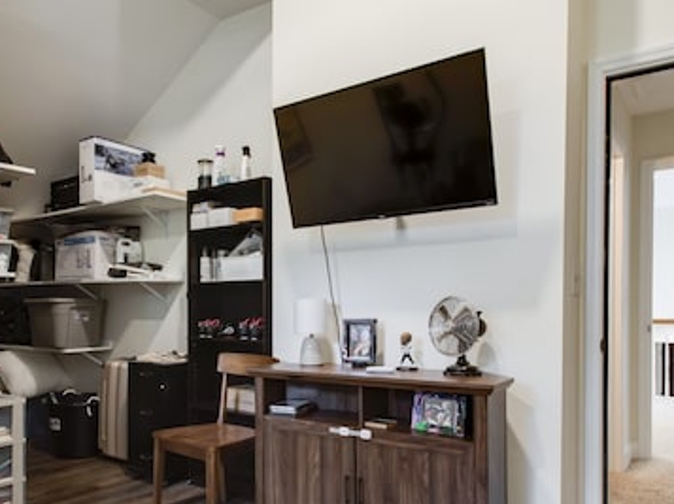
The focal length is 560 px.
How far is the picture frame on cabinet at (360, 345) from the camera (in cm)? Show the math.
Opposite edges: (360, 318), (360, 367)
True size ≈ 23.3 cm
Apparent size = 367 − 318 = 49 px
Depth = focal length × true size / apparent size = 560 × 23.3 / 49 = 266.3 cm
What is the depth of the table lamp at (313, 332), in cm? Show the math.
Opposite edges: (311, 298), (313, 366)
True size ≈ 33.2 cm
Apparent size = √((313 − 311)² + (366 − 298)²) = 68 px
Depth = focal length × true size / apparent size = 560 × 33.2 / 68 = 273.4 cm
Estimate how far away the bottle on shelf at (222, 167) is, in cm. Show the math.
Opposite edges: (216, 145), (223, 184)
True size ≈ 24.0 cm
Apparent size = √((223 − 216)² + (184 − 145)²) = 40 px
Depth = focal length × true size / apparent size = 560 × 24.0 / 40 = 336.0 cm
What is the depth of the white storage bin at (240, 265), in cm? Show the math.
Opposite edges: (217, 269), (263, 266)
True size ≈ 27.0 cm
Apparent size = √((263 − 217)² + (269 − 266)²) = 46 px
Depth = focal length × true size / apparent size = 560 × 27.0 / 46 = 328.7 cm
